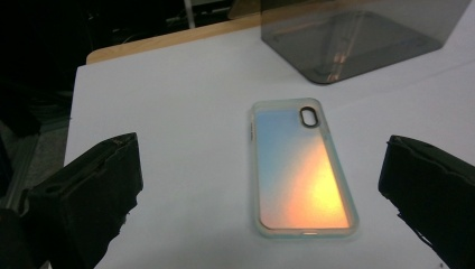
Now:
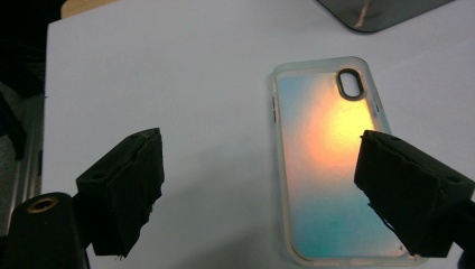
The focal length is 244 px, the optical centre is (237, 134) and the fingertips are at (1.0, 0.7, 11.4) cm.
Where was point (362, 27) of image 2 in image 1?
[319, 80]
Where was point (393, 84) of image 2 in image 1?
[340, 118]
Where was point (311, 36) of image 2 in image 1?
[282, 84]
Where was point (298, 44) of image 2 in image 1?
[272, 89]
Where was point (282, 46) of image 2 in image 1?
[260, 90]
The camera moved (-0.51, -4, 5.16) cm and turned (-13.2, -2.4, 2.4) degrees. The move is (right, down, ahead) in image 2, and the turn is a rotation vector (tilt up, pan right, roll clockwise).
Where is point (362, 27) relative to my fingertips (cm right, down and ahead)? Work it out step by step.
Same point in image 1: (319, 80)
Lens distortion: small
Without the rotation = (319, 80) rotated by (13.2, 2.4, -2.4) degrees = (334, 11)
Parallax in x = 334 - 362 = -28 px
Pixels from centre = 334 - 237 = 97 px
Depth = (focal length * move right - pixels from centre * move ahead) / parallax = (244 * (-0.51) - 97 * 5.16) / (-28) = (-124.44 - 500.52) / (-28) = -624.96 / (-28) = 22.3 cm
Right of the camera = (x - centre x) * depth / focal length = (362 - 237) * 22.3 / 244 = 11.4 cm
Down from the camera = (y - centre y) * depth / focal length = (27 - 134) * 22.3 / 244 = -9.8 cm
From the fingertips = (right, down, depth) - fingertips = (11.4, -9.8, 22.3) - (1.0, 0.7, 11.4) = (10.4, -10.5, 10.9) cm
Is that point where the fingertips would close? no
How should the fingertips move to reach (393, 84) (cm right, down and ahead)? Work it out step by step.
Same point in image 1: (340, 118)
Lens distortion: small
Without the rotation = (340, 118) rotated by (13.2, 2.4, -2.4) degrees = (355, 54)
Parallax in x = 355 - 393 = -38 px
Pixels from centre = 355 - 237 = 118 px
Depth = (focal length * move right - pixels from centre * move ahead) / parallax = (244 * (-0.51) - 118 * 5.16) / (-38) = (-124.44 - 608.88) / (-38) = -733.32 / (-38) = 19.3 cm
Right of the camera ~ 12.5 cm
Down from the camera ~ -4.0 cm
From the fingertips = (right, down, depth) - fingertips = (12.5, -4.0, 19.3) - (1.0, 0.7, 11.4) = (11.5, -4.7, 7.9) cm
Is that point where the fingertips would close? no
